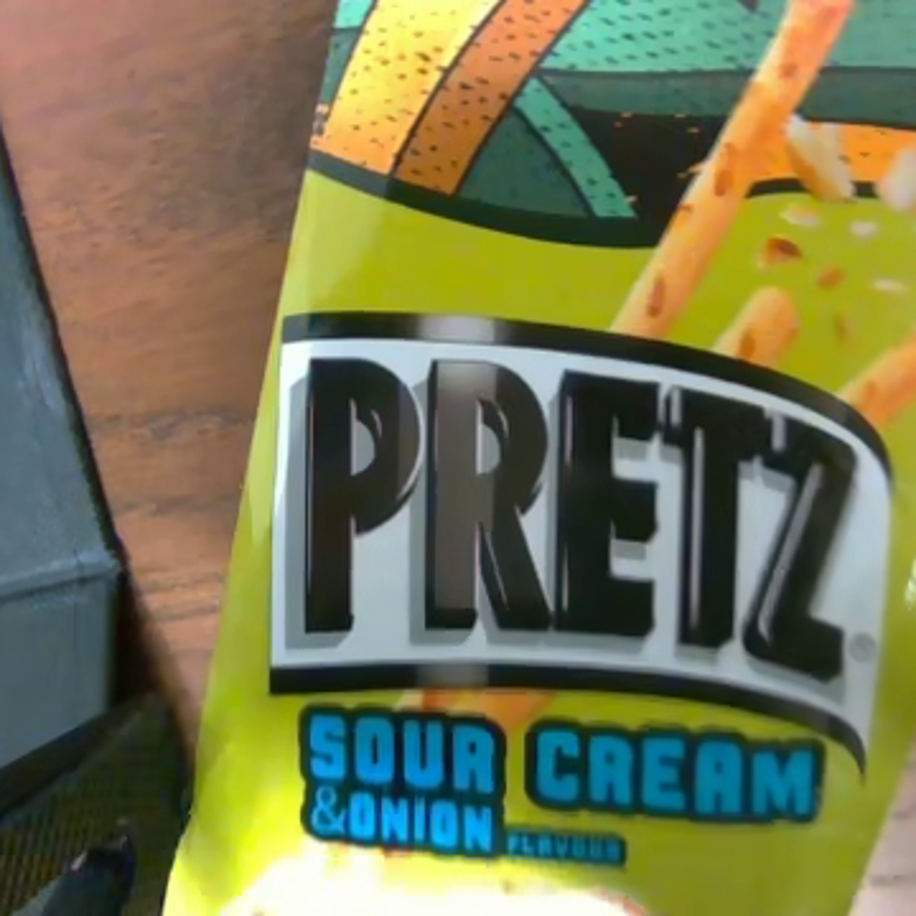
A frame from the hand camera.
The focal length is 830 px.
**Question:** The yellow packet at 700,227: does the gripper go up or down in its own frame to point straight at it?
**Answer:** up

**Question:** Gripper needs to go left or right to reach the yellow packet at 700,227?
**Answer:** right

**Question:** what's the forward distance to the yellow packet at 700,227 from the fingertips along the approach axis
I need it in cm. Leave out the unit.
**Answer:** 0.7

